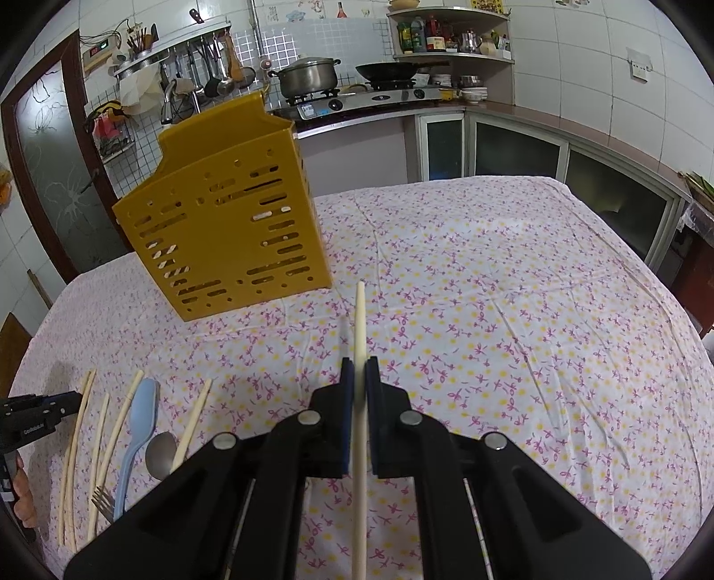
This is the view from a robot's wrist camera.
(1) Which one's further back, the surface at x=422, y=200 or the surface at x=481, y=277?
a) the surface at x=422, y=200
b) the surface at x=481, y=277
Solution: a
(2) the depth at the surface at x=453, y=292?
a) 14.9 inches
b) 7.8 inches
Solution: b
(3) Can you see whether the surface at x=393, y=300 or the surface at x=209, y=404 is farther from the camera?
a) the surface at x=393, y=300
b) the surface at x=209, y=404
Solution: a
